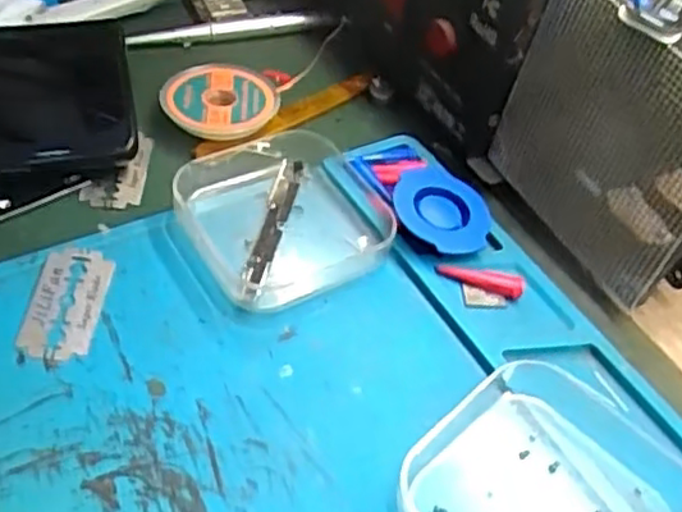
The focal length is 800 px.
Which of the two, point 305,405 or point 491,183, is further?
point 491,183

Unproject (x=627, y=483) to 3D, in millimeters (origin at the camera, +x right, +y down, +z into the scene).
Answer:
(77, 61, 226)

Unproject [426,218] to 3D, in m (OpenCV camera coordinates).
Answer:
(0.029, -0.013, 0.272)

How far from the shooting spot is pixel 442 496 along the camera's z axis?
21.7cm

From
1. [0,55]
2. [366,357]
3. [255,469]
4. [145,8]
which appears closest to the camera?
[255,469]

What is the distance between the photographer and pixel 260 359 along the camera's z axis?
0.242 m

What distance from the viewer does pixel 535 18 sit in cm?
25.7

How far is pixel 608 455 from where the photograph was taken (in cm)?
23.1

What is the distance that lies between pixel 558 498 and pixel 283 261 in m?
0.108

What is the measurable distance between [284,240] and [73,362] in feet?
0.262

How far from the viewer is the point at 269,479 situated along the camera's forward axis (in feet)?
0.706

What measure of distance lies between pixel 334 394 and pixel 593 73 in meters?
0.129

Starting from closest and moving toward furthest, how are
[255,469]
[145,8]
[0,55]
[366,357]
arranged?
[255,469] → [366,357] → [0,55] → [145,8]

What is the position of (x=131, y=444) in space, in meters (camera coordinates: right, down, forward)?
(-0.057, 0.051, 0.217)

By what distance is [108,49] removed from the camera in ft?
1.076

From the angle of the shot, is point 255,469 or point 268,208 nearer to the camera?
point 255,469

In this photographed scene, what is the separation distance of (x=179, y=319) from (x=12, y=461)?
0.064 metres

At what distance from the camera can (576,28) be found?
253 mm

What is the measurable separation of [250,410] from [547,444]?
0.274ft

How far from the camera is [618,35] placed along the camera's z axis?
0.242m

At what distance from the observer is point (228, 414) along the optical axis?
0.227 meters

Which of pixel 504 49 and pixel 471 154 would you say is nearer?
pixel 504 49

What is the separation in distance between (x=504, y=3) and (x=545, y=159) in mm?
57
